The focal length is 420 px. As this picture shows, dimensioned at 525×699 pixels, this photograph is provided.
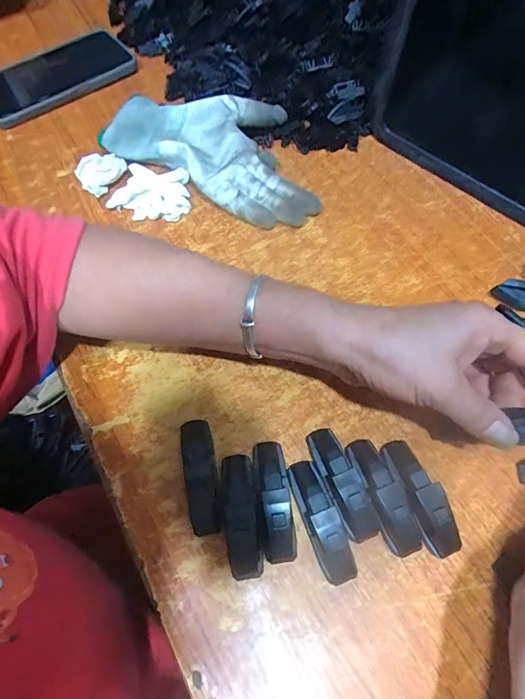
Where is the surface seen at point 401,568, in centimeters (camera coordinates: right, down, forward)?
(8.9, 13.9, 26.7)

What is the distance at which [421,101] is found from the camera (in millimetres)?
427

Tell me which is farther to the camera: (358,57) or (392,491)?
(358,57)

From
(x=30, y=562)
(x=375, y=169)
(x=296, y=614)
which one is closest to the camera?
(x=30, y=562)

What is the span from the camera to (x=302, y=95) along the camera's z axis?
1.402ft

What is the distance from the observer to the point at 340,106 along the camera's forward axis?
1.405 ft

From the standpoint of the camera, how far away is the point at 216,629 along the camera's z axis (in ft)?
0.827

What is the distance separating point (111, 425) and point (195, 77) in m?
0.381

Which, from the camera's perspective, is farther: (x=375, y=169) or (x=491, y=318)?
(x=375, y=169)

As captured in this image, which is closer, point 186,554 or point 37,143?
point 186,554

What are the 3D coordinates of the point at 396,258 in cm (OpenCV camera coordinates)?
(12.0, -8.1, 37.3)

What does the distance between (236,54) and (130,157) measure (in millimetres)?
163

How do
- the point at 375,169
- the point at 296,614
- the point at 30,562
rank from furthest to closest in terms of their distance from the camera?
1. the point at 375,169
2. the point at 296,614
3. the point at 30,562

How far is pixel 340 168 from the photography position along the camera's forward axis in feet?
1.381

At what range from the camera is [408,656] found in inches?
9.68

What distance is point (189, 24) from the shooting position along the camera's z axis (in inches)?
18.31

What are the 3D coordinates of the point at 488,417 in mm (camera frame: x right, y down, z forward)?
(132, 40, 245)

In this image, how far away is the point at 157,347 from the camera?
33.1 centimetres

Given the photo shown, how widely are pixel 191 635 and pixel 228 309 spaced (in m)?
0.197

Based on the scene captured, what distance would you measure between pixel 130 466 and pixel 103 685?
0.120 metres

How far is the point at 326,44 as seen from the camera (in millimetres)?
429

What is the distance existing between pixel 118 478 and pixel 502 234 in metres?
0.390

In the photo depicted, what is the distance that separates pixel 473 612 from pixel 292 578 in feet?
0.367
